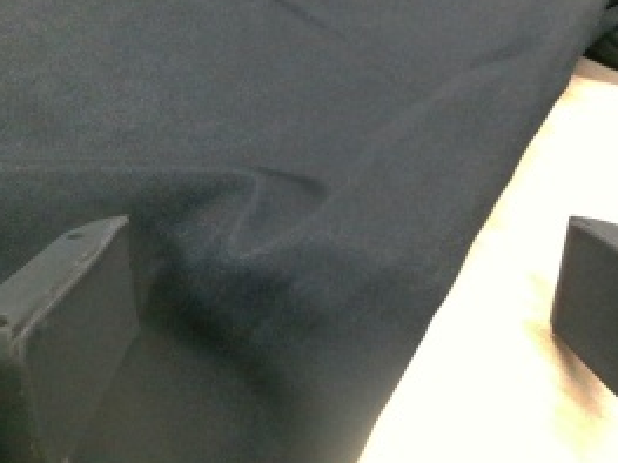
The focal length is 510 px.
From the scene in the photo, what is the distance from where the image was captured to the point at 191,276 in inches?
3.71

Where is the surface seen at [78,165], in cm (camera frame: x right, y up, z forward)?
(-4.8, 1.4, 10.5)

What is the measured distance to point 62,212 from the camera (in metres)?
0.101

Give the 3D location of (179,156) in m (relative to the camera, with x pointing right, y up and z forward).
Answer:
(-0.028, 0.016, 0.109)

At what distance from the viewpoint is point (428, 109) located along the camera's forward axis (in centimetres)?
11.7

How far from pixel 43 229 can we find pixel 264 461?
6.1 centimetres

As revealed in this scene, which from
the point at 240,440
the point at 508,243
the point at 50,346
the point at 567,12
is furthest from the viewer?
the point at 567,12

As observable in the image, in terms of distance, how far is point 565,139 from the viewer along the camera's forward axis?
0.410ft

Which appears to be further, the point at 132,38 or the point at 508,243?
the point at 132,38

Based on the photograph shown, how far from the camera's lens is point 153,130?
115 millimetres

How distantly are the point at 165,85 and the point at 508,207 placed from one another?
0.084 meters

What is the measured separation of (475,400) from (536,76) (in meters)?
0.076

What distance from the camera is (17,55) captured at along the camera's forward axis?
12.7 cm

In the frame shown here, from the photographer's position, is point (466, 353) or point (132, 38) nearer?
point (466, 353)

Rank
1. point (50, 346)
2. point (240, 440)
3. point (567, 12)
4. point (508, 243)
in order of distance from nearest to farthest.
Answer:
point (50, 346) < point (240, 440) < point (508, 243) < point (567, 12)

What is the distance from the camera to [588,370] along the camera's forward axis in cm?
9.9

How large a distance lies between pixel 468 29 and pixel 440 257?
69mm

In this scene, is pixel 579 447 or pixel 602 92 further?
pixel 602 92

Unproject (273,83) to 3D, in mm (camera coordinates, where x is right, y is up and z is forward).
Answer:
(-9, 36, 123)

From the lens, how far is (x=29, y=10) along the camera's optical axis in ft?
0.455

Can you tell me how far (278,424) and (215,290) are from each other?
0.025 meters

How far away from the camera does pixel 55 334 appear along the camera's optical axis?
6.4cm

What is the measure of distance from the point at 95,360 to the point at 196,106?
0.214 ft
